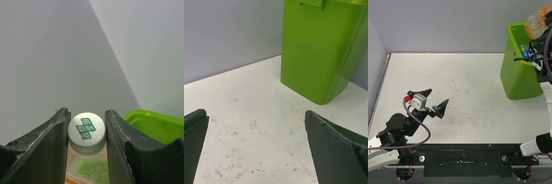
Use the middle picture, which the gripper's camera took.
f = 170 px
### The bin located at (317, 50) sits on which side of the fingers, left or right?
right

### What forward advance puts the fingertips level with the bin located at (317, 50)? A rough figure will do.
roughly 0.36 m

